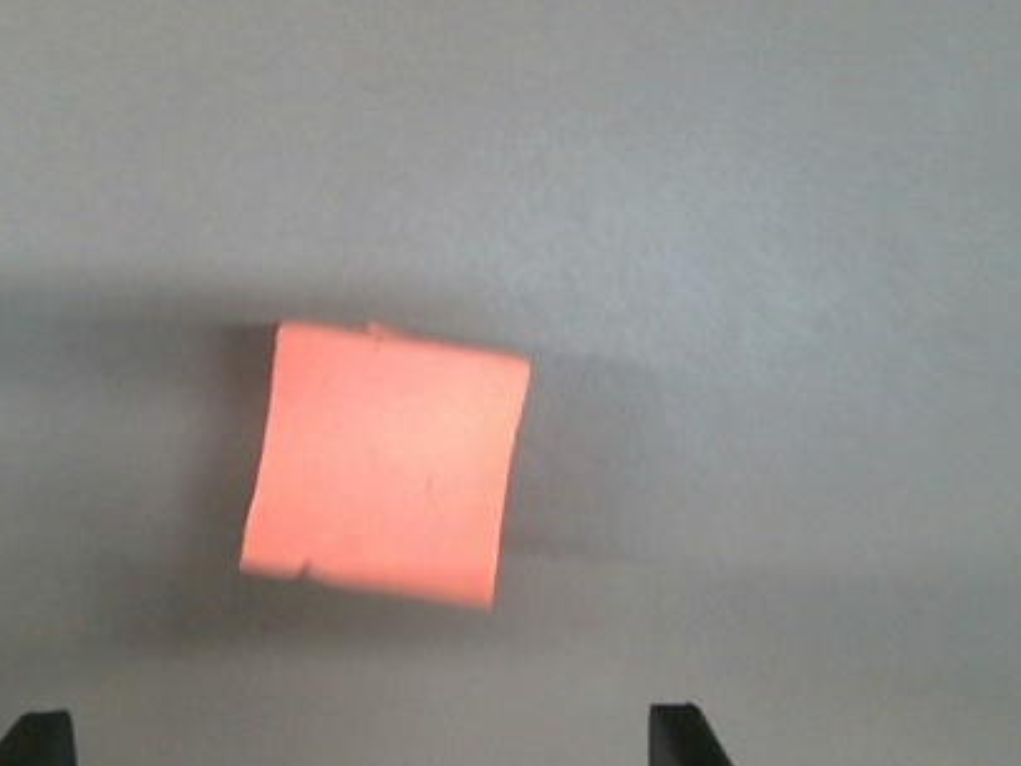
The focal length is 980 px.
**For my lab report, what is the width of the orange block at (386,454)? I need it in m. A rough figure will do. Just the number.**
0.06

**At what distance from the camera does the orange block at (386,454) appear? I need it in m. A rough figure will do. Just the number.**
0.25

